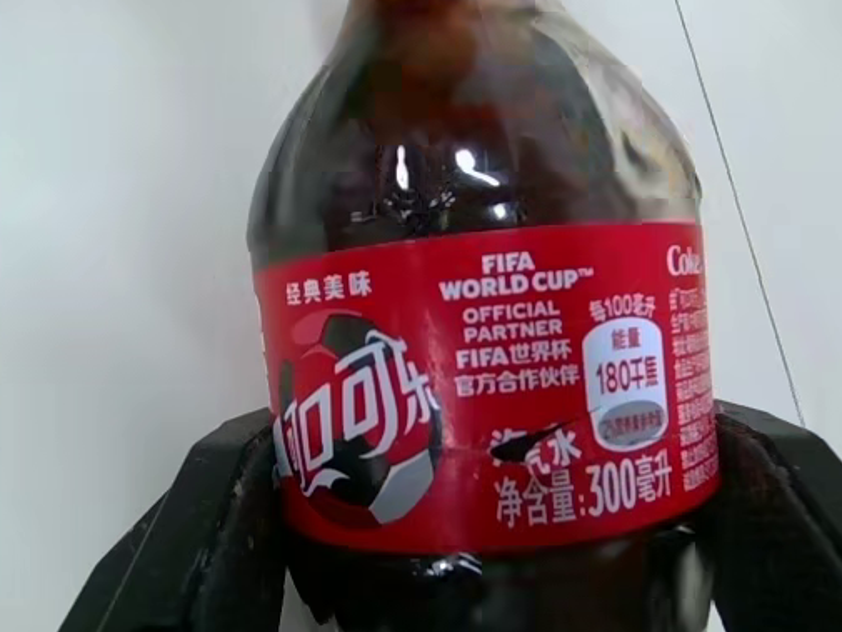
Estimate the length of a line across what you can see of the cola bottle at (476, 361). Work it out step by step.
Real span ≈ 5.2 cm
Edge pixels: (269, 375), (707, 346)
Span in the image = √((707 − 269)² + (375 − 346)²) = 439 px
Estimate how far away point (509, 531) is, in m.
0.067
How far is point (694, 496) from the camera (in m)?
0.075
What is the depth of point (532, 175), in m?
0.069
